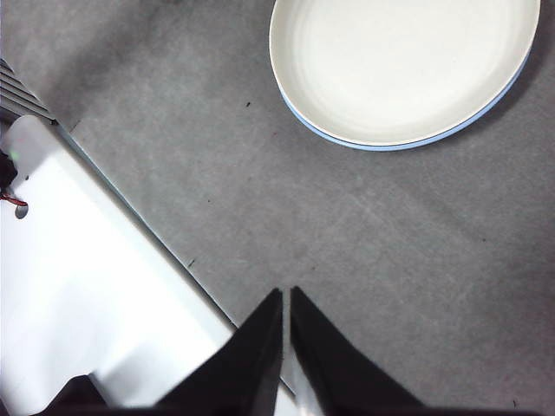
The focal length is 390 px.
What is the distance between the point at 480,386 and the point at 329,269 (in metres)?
0.129

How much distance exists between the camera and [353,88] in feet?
1.086

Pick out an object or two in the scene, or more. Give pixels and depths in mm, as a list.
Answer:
- blue plate [408, 145]: 294 mm
- white panel [96, 287]: 378 mm
- white plate [403, 65]: 321 mm

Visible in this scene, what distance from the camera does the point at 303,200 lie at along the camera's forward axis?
33.3 centimetres

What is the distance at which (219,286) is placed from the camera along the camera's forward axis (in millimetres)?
341

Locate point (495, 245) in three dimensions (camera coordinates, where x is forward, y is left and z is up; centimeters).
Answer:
(27.7, -14.9, -2.7)

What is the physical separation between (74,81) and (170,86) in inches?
5.32

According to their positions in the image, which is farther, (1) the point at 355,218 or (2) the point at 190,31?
(2) the point at 190,31

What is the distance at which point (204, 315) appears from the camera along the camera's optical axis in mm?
337

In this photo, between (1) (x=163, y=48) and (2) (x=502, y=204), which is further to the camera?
(1) (x=163, y=48)

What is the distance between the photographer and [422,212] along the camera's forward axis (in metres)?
0.298

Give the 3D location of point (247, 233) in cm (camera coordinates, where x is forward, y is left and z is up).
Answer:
(34.4, 3.2, -2.4)

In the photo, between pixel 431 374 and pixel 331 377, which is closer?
pixel 331 377

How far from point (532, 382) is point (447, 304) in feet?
0.227

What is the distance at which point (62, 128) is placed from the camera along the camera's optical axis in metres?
0.451

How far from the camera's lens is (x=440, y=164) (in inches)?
11.87

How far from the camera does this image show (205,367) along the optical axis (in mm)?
78

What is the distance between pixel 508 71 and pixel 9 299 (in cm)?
50.4
